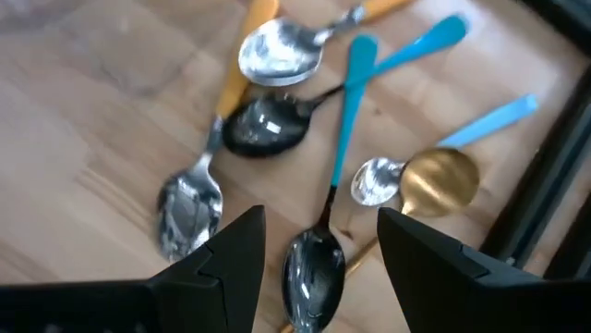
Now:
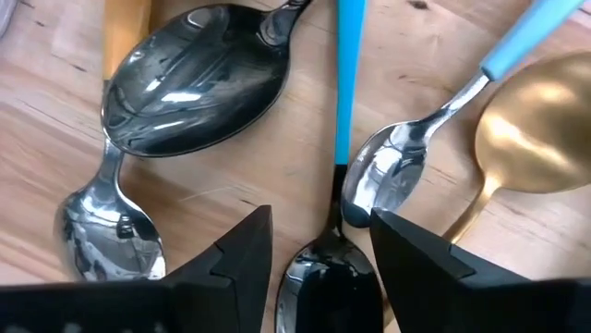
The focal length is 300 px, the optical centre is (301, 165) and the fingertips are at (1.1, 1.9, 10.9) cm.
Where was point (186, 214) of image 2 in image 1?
[234, 199]
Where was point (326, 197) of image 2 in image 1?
[322, 203]
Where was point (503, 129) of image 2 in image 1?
[414, 178]
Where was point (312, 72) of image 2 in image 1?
[322, 134]
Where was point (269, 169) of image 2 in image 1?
[288, 181]
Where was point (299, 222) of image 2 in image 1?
[300, 216]
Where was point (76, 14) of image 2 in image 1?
[204, 81]
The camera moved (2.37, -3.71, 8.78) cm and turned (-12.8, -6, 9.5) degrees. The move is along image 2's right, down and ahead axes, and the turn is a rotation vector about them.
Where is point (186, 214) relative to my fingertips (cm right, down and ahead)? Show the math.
In image 1: (234, 199)
Lens distortion: small
Without the rotation = (234, 199) rotated by (12.8, 6, -9.5) degrees = (267, 140)
Disparity in x = 267 - 186 = 81 px
Pixels from centre = 267 - 301 = -34 px
Depth = (focal length × move right - pixels from centre × move ahead) / disparity = (300 × 2.37 - (-34) × 8.78) / 81 = (711 - (-298.52)) / 81 = 1009.52 / 81 = 12.5 cm
Right of the camera = (x - centre x) × depth / focal length = (186 - 301) × 12.5 / 300 = -4.8 cm
Down from the camera = (y - centre y) × depth / focal length = (214 - 165) × 12.5 / 300 = 2.0 cm
Offset = (right, down, depth) - fingertips = (-4.8, 2.0, 12.5) - (1.1, 1.9, 10.9) = (-5.9, 0.1, 1.6) cm
Between the fingers? no
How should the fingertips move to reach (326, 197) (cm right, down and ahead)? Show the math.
In image 1: (322, 203)
Lens distortion: small
Without the rotation = (322, 203) rotated by (12.8, 6, -9.5) degrees = (354, 129)
Disparity in y = 129 - 197 = -68 px
Pixels from centre = 129 - 165 = -36 px
Depth = (focal length × move down - pixels from centre × move ahead) / disparity = (300 × (-3.71) - (-36) × 8.78) / (-68) = (-1113 - (-316.08)) / (-68) = -796.92 / (-68) = 11.7 cm
Right of the camera = (x - centre x) × depth / focal length = (326 - 301) × 11.7 / 300 = 1.0 cm
Down from the camera = (y - centre y) × depth / focal length = (197 - 165) × 11.7 / 300 = 1.2 cm
Offset = (right, down, depth) - fingertips = (1.0, 1.2, 11.7) - (1.1, 1.9, 10.9) = (-0.1, -0.7, 0.8) cm
Between the fingers? maybe
